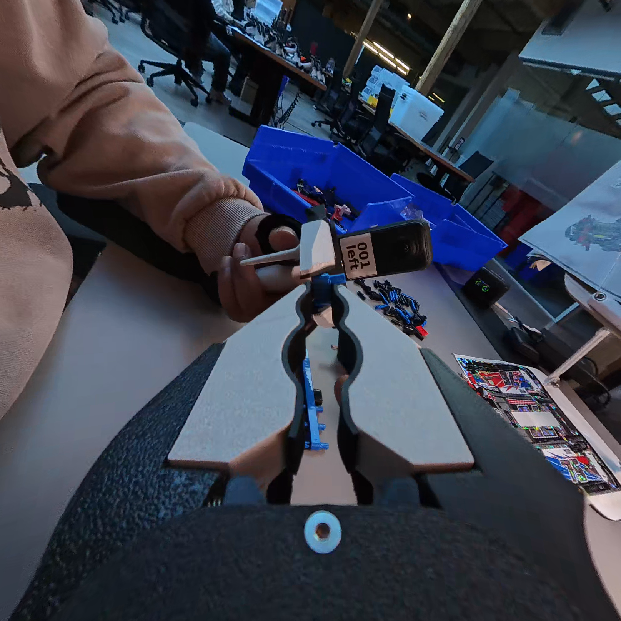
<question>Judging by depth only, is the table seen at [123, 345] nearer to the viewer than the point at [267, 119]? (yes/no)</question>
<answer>Yes</answer>
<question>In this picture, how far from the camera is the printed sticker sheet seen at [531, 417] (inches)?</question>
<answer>About 15.9 in</answer>
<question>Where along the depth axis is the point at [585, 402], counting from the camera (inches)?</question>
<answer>About 21.9 in</answer>
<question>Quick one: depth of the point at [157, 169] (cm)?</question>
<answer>About 29.4 cm</answer>
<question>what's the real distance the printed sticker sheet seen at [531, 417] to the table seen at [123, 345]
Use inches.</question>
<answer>About 19.1 in</answer>
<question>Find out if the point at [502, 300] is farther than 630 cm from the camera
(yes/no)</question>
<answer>No</answer>
